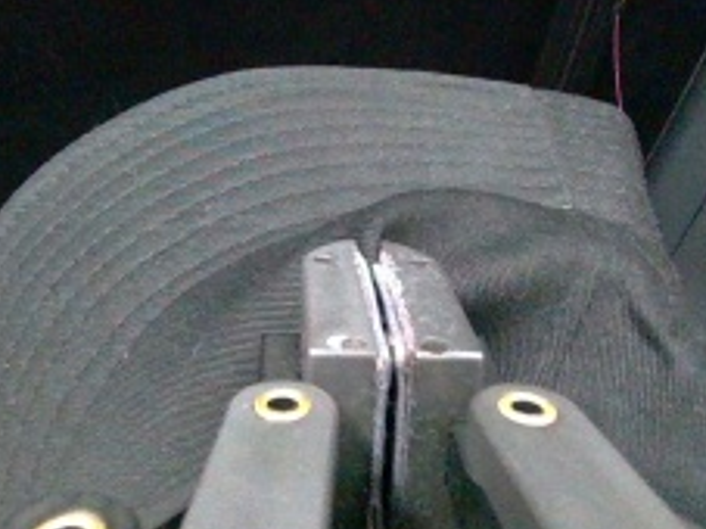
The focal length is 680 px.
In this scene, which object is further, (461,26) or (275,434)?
(461,26)

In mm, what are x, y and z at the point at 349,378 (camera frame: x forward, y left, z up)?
(80, 1, -13)

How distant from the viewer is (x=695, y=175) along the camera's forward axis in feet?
4.190

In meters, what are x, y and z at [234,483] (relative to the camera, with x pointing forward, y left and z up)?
(0.061, 0.011, -0.020)

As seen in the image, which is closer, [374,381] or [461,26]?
[374,381]

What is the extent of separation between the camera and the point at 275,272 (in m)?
0.115

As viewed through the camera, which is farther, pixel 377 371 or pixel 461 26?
pixel 461 26

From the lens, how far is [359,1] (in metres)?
1.079

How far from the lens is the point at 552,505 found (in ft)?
0.197

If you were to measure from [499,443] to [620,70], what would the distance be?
54.87 inches

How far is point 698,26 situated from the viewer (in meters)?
1.168

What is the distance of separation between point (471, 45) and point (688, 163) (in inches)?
17.74

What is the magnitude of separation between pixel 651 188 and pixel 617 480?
1.413m

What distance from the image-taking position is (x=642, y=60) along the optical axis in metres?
1.273

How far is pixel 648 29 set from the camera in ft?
4.064

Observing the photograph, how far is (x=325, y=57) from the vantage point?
112.6cm

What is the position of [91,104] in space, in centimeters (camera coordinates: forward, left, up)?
(97.8, 39.2, 24.0)

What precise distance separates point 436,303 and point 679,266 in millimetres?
1411

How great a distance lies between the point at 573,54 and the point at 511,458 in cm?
133.1

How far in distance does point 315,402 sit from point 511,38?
52.50 inches

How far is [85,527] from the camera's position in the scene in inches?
2.21
